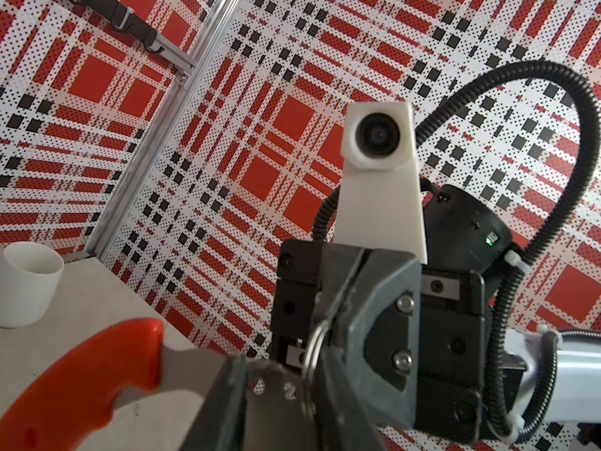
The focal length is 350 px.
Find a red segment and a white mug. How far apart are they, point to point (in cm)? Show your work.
Red segment: pixel (574, 292), depth ≈ 60.3 cm
White mug: pixel (15, 292), depth ≈ 49.2 cm
Gap in the image plane ≈ 88.5 cm
Depth gap = 60.3 − 49.2 = 11.1 cm
Distance = √(gap in the image plane² + depth gap²) = √(88.5² + 11.1²) = 89.2 cm
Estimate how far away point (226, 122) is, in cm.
78.4
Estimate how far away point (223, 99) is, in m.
0.79
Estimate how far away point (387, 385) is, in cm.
12.4
